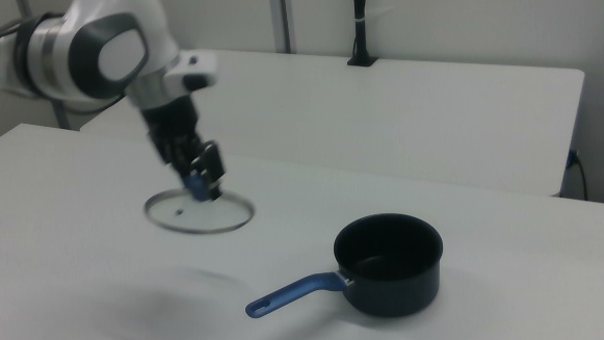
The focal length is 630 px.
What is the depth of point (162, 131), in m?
0.86
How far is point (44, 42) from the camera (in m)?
0.72
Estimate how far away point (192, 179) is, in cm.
98.9
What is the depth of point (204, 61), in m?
0.83
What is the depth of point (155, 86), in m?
0.81
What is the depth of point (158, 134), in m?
0.87
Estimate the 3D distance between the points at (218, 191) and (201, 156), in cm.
8.3
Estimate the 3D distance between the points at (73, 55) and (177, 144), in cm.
23.6
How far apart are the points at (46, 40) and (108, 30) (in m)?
0.07
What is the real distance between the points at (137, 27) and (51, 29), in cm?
9.8
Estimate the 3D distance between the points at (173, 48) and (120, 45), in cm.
10.9
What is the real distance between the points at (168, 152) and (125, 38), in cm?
23.1
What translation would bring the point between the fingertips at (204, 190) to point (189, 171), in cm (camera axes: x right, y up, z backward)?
-2.4, 3.1, -0.9
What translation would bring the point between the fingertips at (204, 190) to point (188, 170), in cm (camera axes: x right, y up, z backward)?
-2.5, 3.2, -0.7
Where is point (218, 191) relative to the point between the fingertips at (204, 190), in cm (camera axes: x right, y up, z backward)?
2.5, -0.2, 3.3
